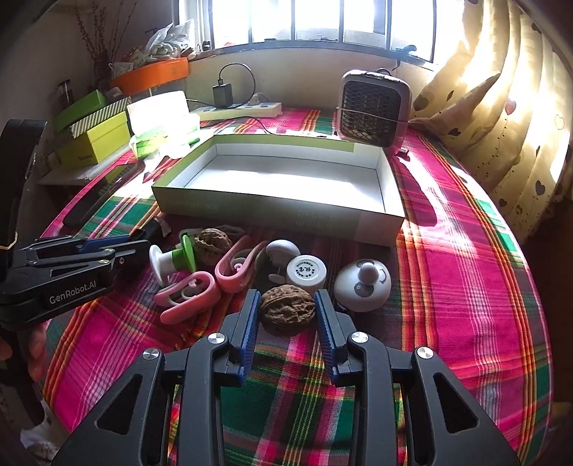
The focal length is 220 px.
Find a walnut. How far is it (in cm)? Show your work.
Position in the image: (287, 309)
Opposite edges: (287, 284), (287, 335)
Apparent size = 335 - 284 = 51 px
True size ≈ 2.6 cm
Depth = focal length × true size / apparent size = 220 × 2.6 / 51 = 11.2 cm
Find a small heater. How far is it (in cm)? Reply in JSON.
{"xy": [372, 110], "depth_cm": 27.2}
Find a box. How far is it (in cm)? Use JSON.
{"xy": [329, 186], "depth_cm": 24.1}
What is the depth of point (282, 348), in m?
0.125
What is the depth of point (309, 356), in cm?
12.1
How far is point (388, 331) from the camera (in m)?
0.129
